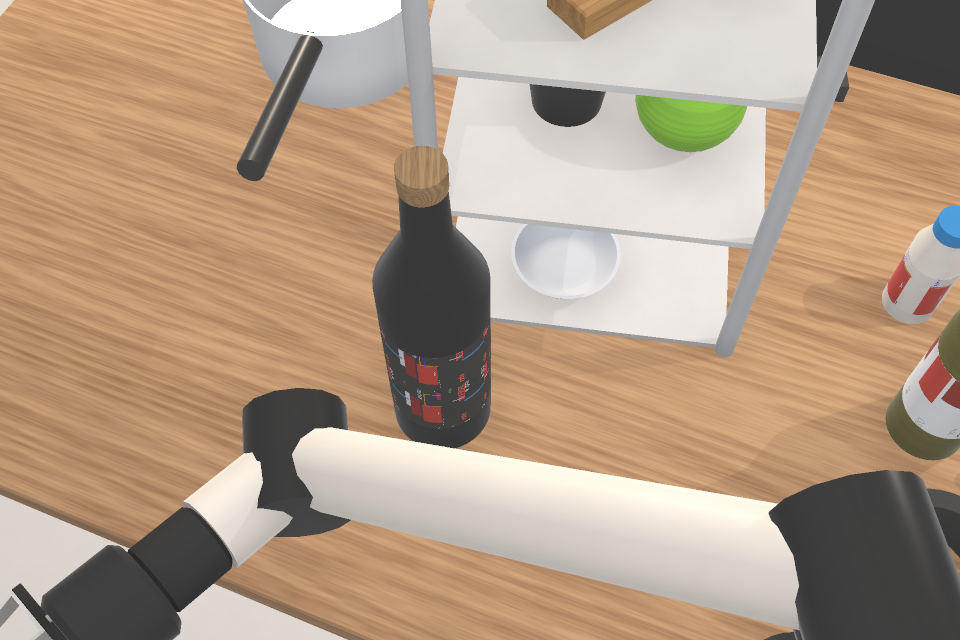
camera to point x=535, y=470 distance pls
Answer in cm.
Point x=535, y=470 lies at roughly 56.0 centimetres from the camera.
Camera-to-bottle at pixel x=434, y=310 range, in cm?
Relative to the camera, the bottle at pixel x=434, y=310 sits at a depth of 66.2 centimetres.
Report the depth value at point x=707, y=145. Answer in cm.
The depth of point x=707, y=145 is 75.6 centimetres.
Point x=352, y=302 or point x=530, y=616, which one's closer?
Of point x=530, y=616 and point x=352, y=302, the one in front from the camera's view is point x=530, y=616.
